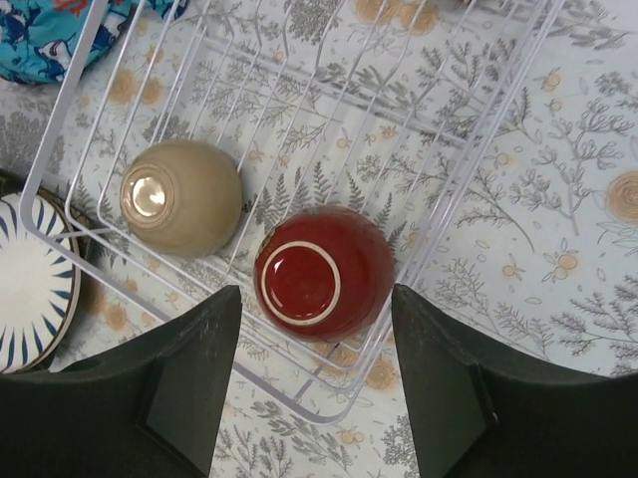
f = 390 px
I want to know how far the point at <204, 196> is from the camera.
About 316 mm.
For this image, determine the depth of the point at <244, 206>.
About 382 mm.
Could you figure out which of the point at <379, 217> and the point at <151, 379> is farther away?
The point at <379, 217>.
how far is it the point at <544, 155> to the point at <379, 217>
About 138 mm.
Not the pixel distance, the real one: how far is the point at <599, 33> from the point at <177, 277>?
About 423 mm.
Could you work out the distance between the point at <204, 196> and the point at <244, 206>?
About 69 mm.
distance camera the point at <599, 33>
About 292 mm.
